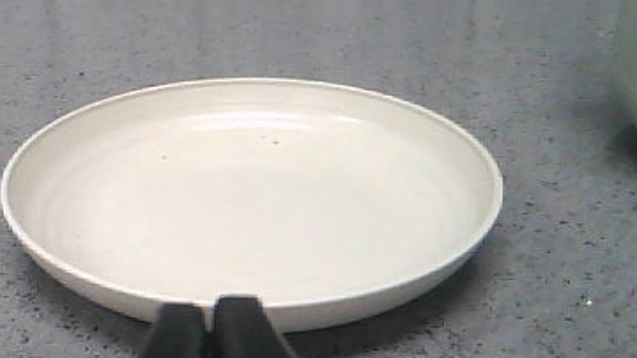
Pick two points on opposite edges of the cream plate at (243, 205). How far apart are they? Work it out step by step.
Actual size ~ 18.5 cm
Opposite edges: (2, 205), (499, 205)
Apparent size = 499 - 2 = 497 px
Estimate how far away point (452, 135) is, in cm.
37.9
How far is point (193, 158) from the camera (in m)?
0.408
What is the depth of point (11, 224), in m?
0.316
